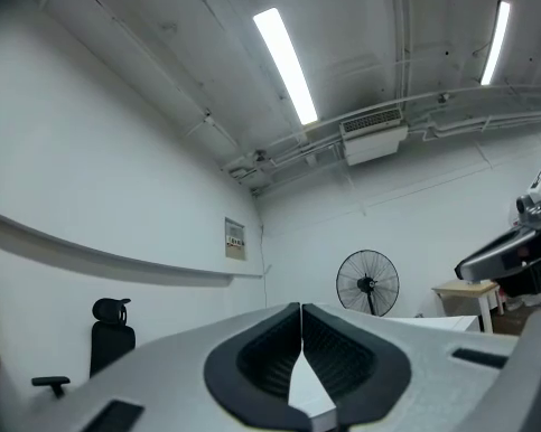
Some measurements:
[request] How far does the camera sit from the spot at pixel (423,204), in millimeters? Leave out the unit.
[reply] 1956
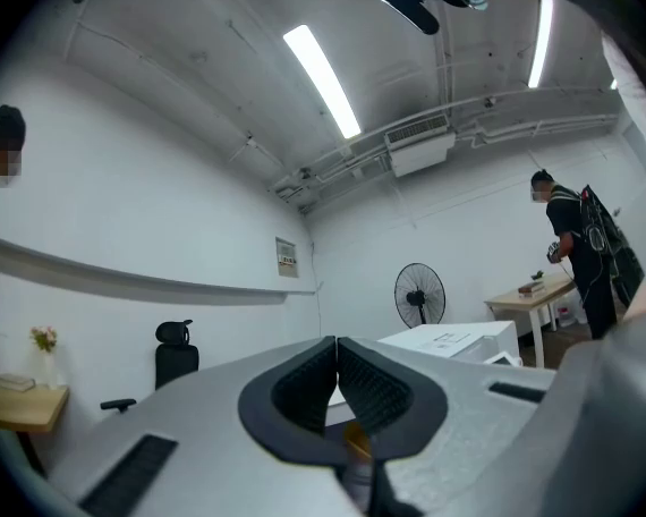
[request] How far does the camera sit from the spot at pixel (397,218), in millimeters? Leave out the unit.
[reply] 2551
